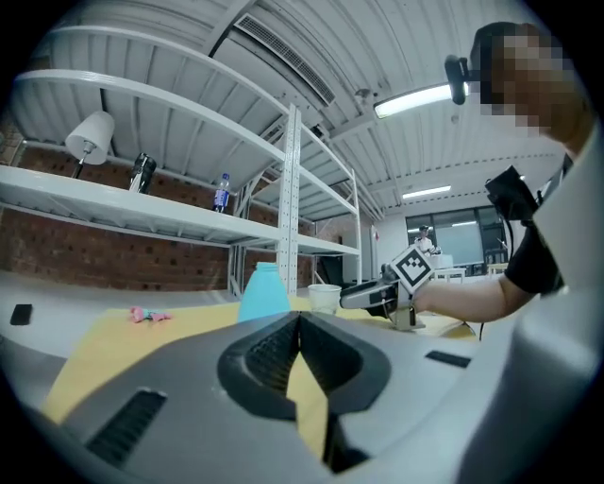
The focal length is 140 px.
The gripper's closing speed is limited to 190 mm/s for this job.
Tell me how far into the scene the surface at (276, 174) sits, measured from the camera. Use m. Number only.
1.44
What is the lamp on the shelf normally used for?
It is used to give light.
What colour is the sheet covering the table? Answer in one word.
Yellow
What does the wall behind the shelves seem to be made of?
Reddish-brown brick
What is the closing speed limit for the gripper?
190 mm/s
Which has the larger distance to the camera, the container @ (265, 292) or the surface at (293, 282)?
surface at (293, 282)
